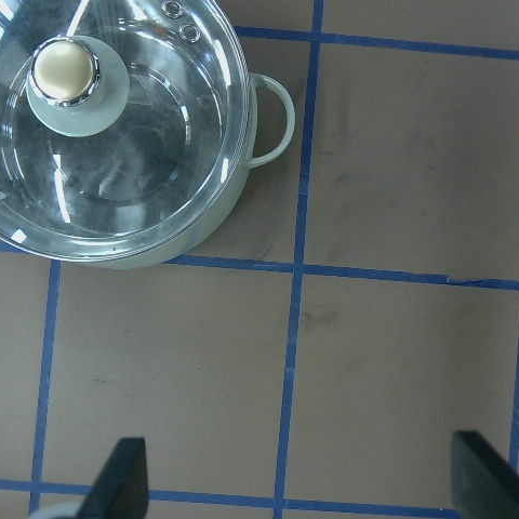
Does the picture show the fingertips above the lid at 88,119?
No.

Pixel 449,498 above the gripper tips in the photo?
No.

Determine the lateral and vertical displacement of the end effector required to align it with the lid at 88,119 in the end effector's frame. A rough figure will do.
Go 13 centimeters left and 14 centimeters up.

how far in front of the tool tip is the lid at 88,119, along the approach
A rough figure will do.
About 19 centimeters along the axis.

